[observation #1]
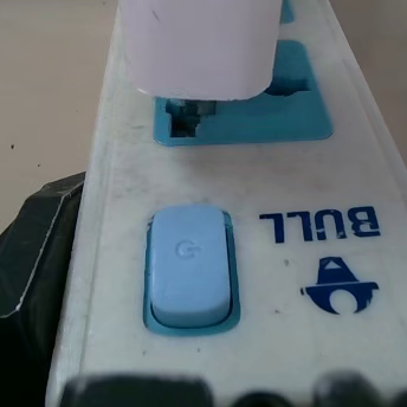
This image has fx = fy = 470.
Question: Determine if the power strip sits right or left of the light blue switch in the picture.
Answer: right

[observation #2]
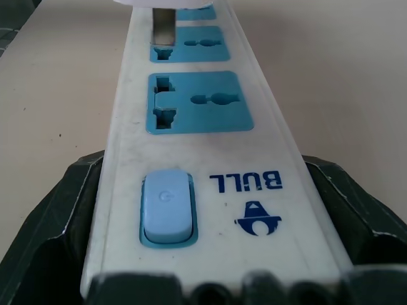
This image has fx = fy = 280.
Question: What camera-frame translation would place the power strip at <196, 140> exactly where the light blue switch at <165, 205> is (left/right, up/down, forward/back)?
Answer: left 0.008 m, then down 0.015 m, then back 0.012 m

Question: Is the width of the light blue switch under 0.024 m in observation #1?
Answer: yes

